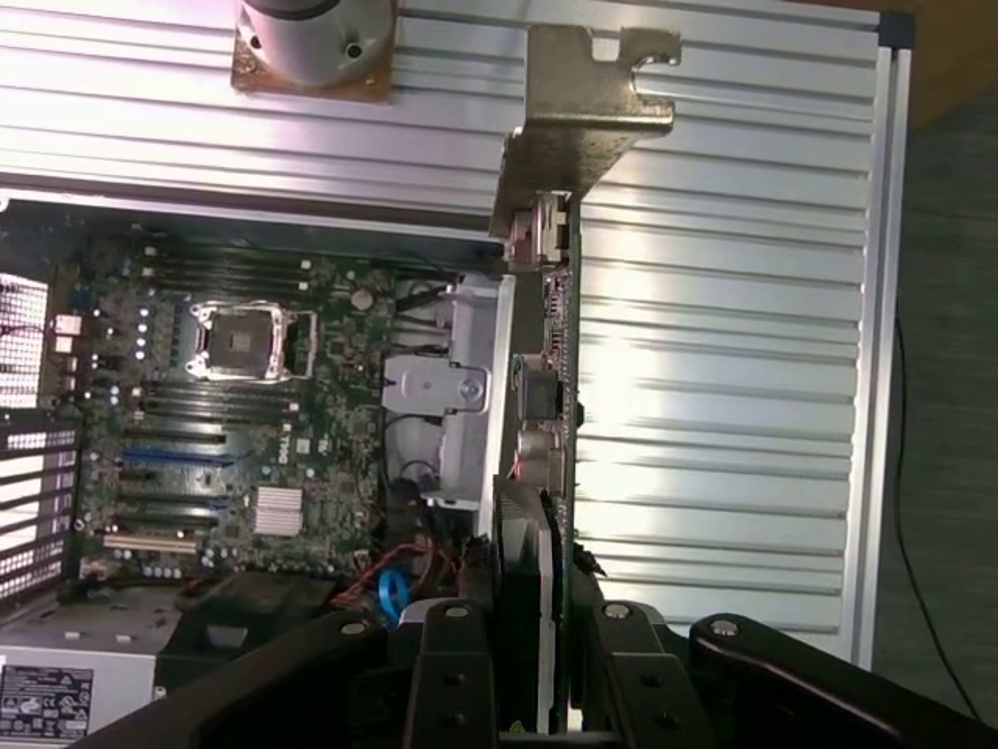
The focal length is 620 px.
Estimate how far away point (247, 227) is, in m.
0.511
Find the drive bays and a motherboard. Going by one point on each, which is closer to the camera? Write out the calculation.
Drive bays: at (446, 397), depth ~ 51.8 cm
Motherboard: at (201, 408), depth ~ 58.8 cm
Depths: 51.8 < 58.8
Closer to the camera: drive bays
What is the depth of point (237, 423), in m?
0.589
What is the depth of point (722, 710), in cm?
9.7
